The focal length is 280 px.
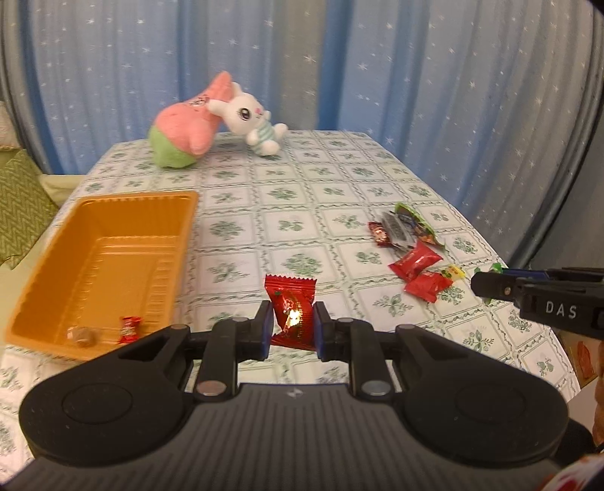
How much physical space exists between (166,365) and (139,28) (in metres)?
1.049

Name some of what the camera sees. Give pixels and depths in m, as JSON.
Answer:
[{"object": "orange tray", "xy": [166, 246], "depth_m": 0.392}, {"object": "white bunny plush", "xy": [249, 117], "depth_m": 0.570}, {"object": "pink plush", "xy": [185, 128], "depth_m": 0.510}, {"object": "brown candy", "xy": [81, 335], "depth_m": 0.245}, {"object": "red candy packet", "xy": [291, 308], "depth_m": 0.151}, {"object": "small red candy", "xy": [129, 329], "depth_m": 0.259}]

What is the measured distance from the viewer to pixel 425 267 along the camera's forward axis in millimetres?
398

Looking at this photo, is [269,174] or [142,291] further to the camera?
[269,174]

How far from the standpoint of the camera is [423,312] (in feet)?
1.097

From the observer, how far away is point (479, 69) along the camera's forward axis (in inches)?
25.95

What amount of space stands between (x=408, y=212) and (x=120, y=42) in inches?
40.98

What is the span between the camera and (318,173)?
590 mm

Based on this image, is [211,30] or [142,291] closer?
[142,291]

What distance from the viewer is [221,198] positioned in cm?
49.1

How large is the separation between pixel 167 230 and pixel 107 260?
0.108m

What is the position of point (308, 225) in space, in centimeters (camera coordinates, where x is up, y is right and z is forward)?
(2.2, 2.3, 45.5)

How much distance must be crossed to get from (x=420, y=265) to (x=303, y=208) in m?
0.220

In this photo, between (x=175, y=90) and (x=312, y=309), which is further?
(x=175, y=90)

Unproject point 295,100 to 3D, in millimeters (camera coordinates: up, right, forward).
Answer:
(414, 4, 775)

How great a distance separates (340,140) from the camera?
30.60 inches

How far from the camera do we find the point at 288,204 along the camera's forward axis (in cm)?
49.0

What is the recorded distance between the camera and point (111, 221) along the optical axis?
380 millimetres
